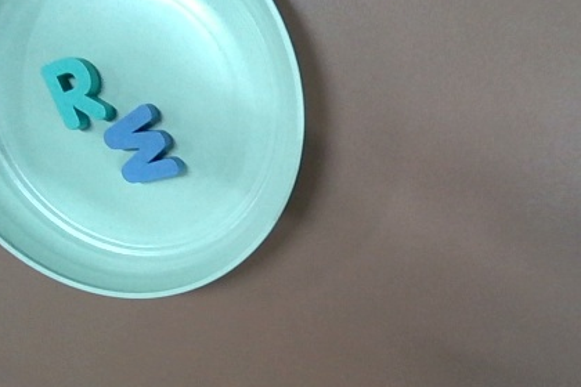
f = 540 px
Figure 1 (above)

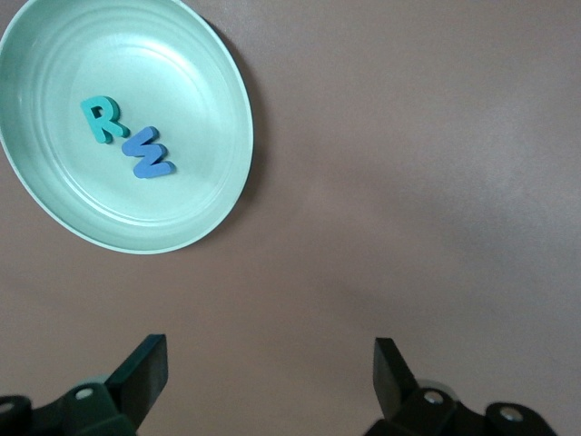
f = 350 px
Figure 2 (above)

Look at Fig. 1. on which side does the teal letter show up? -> left
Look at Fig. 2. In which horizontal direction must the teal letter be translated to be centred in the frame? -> right
